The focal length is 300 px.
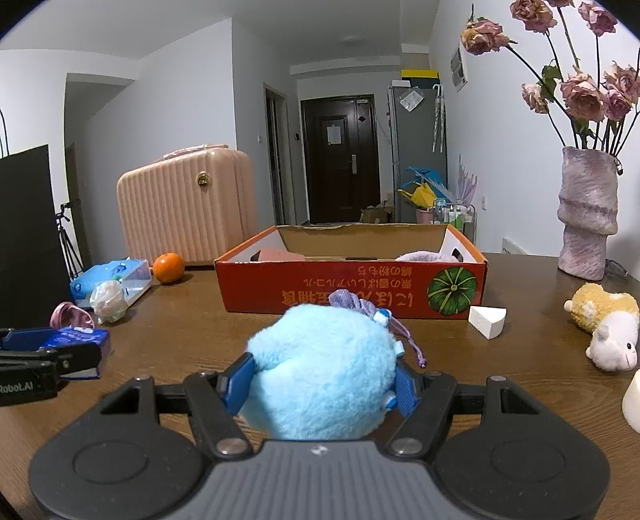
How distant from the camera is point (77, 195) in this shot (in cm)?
307.1

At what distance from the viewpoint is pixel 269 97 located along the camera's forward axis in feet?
10.644

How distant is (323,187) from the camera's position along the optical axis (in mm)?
4682

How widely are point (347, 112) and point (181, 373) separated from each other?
4.831 meters

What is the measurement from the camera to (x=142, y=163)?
274.0 centimetres

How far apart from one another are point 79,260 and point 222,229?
8.443ft

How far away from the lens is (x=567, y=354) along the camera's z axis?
0.229 m

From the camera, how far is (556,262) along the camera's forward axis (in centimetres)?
48.3

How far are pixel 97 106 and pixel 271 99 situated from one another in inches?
95.53

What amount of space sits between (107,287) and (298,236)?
1.162 feet

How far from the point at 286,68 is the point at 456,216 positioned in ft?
11.960

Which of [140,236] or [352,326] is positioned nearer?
[352,326]

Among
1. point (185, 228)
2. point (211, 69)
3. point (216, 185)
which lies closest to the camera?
point (216, 185)

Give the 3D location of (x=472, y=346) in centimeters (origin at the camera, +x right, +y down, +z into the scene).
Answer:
(15.5, 5.9, 27.3)

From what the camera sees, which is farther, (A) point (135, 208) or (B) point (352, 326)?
(A) point (135, 208)

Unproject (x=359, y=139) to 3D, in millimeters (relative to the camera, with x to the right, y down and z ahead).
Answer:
(598, -2355, 4252)

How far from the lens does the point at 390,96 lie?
8.057 ft

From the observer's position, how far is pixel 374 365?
118 millimetres

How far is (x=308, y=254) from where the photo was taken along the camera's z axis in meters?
0.570

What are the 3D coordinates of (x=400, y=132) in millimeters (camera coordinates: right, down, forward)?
(786, -1545, 2582)

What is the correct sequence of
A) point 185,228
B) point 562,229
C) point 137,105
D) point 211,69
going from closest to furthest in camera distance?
point 185,228, point 562,229, point 211,69, point 137,105

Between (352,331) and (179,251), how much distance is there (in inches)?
21.15

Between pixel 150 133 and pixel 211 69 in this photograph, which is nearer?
pixel 211 69
